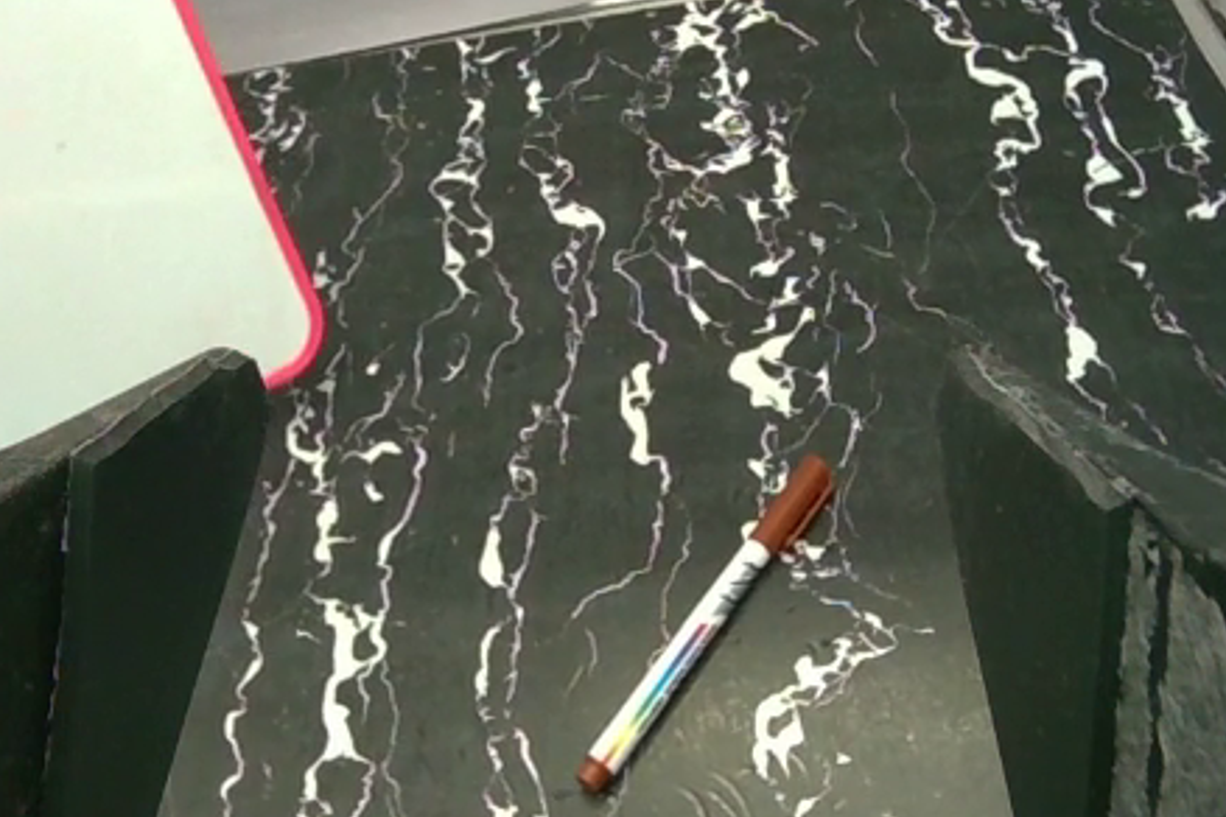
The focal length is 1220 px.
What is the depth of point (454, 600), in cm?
44.5
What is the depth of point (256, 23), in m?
0.755
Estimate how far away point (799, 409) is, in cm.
48.3
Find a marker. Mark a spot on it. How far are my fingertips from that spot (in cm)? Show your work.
Where the fingertips would meet: at (590, 378), depth ≈ 14.9 cm
Marker: at (804, 493), depth ≈ 44.2 cm
Forward = object depth - fingertip depth = 44.2 - 14.9 = 29.3 cm
Right of the fingertips ≈ 6.2 cm
Down from the fingertips ≈ 7.7 cm
Distance = √(forward² + right² + down²) = √(29.3² + 6.2² + 7.7²) = 30.9 cm
